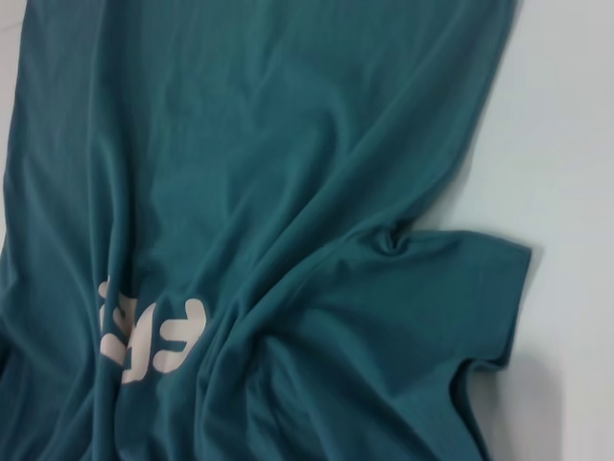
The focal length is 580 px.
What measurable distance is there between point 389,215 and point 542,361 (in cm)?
9.8

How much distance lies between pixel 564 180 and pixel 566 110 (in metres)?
0.03

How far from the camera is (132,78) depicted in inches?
18.05

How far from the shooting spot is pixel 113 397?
351 mm

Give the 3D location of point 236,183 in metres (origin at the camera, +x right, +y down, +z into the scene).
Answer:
(-0.048, -0.031, 0.368)

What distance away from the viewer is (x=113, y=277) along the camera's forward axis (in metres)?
0.38

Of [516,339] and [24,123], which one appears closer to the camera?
[516,339]

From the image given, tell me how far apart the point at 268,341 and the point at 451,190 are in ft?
0.41

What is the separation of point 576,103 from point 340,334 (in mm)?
155

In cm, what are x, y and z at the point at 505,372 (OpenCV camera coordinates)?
(8.3, 6.0, 25.2)

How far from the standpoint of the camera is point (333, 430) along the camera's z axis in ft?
0.92

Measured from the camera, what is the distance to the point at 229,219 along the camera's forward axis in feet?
1.19

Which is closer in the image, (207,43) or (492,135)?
(492,135)

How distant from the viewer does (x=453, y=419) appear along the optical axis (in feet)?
0.81

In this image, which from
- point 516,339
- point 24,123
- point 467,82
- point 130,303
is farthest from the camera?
point 24,123

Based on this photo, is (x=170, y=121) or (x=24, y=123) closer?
(x=170, y=121)

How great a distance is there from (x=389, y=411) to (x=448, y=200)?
0.345 ft

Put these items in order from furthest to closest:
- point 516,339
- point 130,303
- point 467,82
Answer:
point 130,303 → point 467,82 → point 516,339

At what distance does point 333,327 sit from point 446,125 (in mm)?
118

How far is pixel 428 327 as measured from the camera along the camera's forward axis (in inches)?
10.79

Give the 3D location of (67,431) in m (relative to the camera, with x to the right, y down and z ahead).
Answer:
(-0.154, 0.126, 0.370)

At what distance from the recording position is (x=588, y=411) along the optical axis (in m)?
0.23

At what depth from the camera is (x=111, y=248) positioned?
0.39 meters
